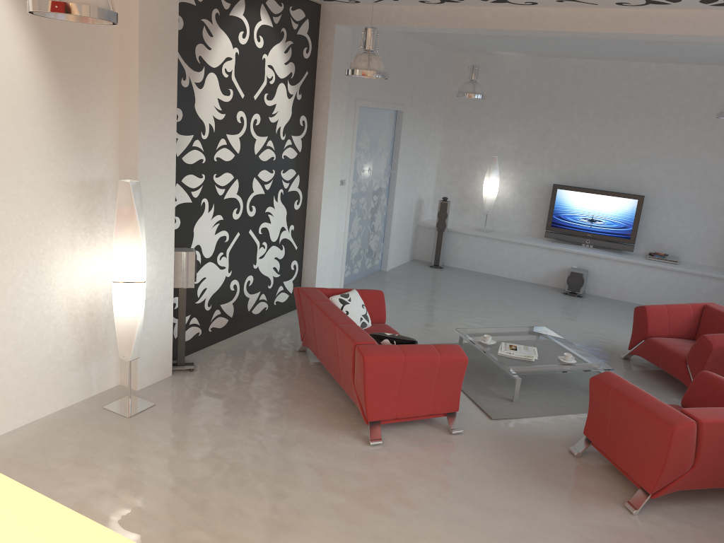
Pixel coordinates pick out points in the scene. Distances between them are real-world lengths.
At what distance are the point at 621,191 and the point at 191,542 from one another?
8.51 meters

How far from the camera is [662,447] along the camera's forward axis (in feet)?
13.2

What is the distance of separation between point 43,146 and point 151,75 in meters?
0.96

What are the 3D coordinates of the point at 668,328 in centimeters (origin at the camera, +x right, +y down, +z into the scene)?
(327, 61, 670)

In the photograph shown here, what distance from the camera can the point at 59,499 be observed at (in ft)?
12.4

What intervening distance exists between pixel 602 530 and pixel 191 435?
2876 mm

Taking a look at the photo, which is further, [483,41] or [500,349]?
[483,41]

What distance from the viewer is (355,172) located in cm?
857

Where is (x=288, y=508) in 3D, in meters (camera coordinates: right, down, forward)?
(-0.45, 1.47, 3.89)

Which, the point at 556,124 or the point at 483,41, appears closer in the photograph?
the point at 483,41

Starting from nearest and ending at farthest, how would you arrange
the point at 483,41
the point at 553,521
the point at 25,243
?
the point at 553,521 < the point at 25,243 < the point at 483,41

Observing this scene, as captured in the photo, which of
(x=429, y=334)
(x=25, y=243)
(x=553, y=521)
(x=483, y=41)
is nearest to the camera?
(x=553, y=521)

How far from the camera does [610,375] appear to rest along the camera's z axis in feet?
15.4

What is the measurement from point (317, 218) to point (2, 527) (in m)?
6.49

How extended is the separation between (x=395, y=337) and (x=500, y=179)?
636cm

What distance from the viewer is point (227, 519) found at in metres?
3.73

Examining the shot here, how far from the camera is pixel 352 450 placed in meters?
4.61

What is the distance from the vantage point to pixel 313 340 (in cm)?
580

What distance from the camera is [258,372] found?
5.79 metres

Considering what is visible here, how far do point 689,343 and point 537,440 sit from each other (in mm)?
2640

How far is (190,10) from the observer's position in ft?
17.0

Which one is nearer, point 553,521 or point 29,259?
point 553,521

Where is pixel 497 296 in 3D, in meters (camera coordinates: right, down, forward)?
(1.96, 0.36, 9.08)
